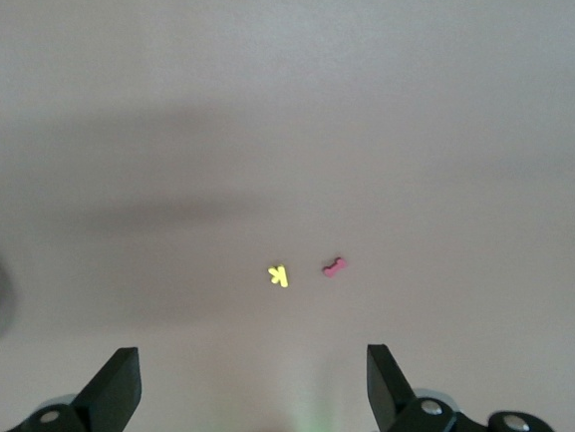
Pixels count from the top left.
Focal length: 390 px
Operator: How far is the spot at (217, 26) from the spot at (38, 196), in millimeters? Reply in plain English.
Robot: The distance of the spot at (217, 26) from the spot at (38, 196) is about 306 millimetres.
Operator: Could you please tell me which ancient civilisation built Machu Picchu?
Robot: The Inca civilisation
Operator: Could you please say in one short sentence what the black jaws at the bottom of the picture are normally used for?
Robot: They are normally used for grasping and holding objects.
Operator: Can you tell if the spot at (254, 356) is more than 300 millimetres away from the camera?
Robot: Yes
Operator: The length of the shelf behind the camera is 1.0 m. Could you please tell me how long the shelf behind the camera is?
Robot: The shelf behind the camera is 1.0 m long.
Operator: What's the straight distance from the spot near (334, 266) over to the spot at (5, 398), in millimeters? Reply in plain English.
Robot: distance from the spot near (334, 266) to the spot at (5, 398) is roughly 538 millimetres
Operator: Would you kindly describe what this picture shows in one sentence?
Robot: Two small objects, one yellow and one pinkish, lie on a plain pale surface, with the dark jaws of a gripper visible at the bottom edge.
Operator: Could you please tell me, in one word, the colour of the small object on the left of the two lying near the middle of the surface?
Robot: Yellow
